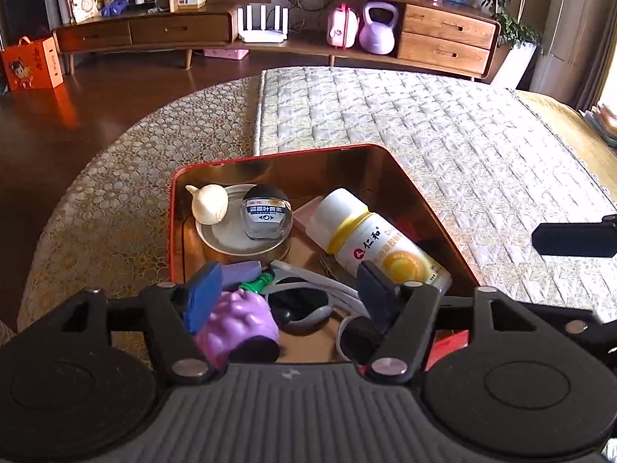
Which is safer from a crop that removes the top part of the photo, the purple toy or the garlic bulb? The purple toy.
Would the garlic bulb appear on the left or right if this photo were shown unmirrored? Left.
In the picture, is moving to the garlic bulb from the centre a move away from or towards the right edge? Away from.
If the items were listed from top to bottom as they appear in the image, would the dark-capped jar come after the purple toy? No.
